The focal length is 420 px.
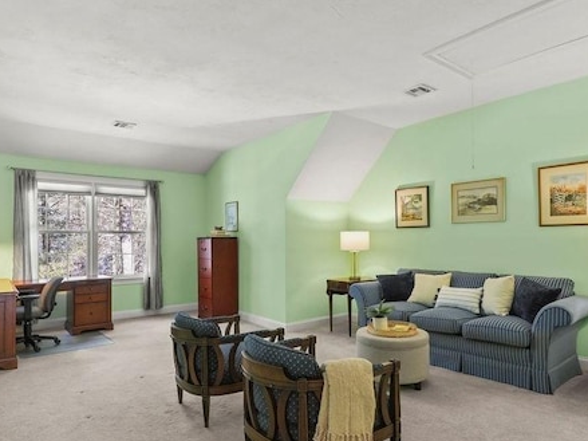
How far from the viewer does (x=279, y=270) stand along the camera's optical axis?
591 centimetres

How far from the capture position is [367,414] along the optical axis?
82.1 inches

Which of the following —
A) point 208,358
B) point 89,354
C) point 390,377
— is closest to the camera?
point 390,377

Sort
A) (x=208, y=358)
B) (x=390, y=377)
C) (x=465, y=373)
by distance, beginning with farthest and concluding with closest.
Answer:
(x=465, y=373) → (x=208, y=358) → (x=390, y=377)

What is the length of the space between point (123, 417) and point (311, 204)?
3.82m

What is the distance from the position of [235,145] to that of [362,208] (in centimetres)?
230

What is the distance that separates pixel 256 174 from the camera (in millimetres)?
6465

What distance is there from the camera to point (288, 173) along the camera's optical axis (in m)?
5.78

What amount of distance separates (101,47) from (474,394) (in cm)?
415

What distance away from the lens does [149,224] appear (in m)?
7.09

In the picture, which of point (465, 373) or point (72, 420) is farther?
point (465, 373)

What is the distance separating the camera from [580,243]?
4044 millimetres

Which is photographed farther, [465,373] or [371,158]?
[371,158]

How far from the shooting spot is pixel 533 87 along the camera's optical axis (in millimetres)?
4357

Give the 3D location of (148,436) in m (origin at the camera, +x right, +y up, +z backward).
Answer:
(-0.99, -1.46, -2.80)

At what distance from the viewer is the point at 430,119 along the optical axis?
17.9ft

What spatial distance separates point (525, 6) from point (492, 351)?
2810 mm

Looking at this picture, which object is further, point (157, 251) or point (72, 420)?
point (157, 251)

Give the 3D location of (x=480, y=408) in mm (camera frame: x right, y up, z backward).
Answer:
(1444, -1455, -3190)

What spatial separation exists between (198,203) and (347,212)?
2870 millimetres

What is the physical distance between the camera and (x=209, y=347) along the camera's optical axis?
9.82 feet

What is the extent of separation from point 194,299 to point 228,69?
492 centimetres

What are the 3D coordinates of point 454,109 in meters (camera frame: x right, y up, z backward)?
(1.94, 1.33, -5.05)
